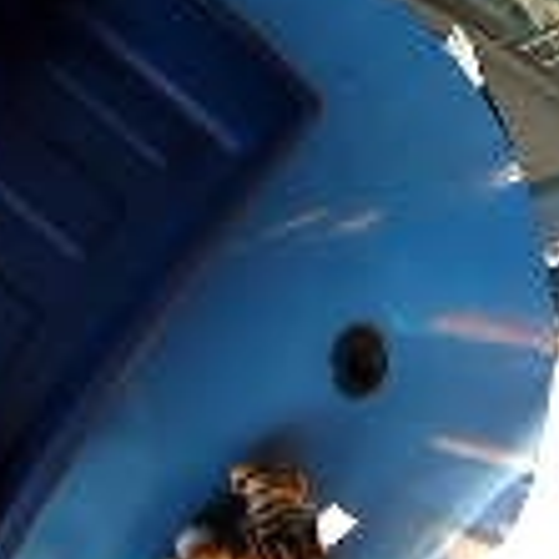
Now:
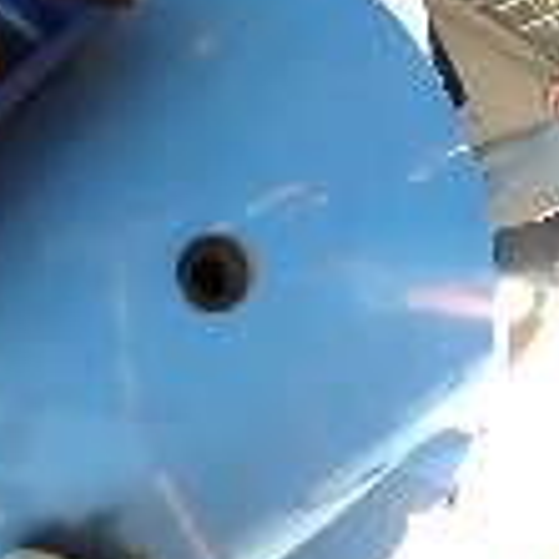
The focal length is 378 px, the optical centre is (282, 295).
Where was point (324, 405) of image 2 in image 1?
[436, 471]
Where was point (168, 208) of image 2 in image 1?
[325, 303]
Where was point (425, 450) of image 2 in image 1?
[500, 500]
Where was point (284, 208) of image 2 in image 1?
[412, 294]
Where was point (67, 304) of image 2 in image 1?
[240, 402]
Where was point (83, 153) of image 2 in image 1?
[248, 246]
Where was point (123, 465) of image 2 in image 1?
hidden
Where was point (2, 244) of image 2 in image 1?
[175, 343]
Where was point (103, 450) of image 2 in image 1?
hidden
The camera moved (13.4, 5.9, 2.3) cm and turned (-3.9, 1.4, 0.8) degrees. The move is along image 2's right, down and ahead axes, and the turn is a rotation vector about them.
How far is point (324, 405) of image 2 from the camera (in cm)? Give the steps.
Same point in image 1: (436, 471)
Lens distortion: too large to triangulate
Depth by eye ≈ 41.4 cm
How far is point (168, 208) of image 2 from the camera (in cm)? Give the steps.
Same point in image 1: (325, 303)
Lens distortion: small
Corrected for the turn = (325, 303) rotated by (3.9, -1.4, -0.8) degrees = (316, 277)
Disparity in x = 316 - 168 = 148 px
Pixels from centre = 316 - 282 = 34 px
Depth = (focal length · move right - pixels from centre · move ahead) / disparity = (378 · 13.4 - 34 · 2.3) / 148 = (5065.2 - 78.2) / 148 = 4987 / 148 = 33.7 cm
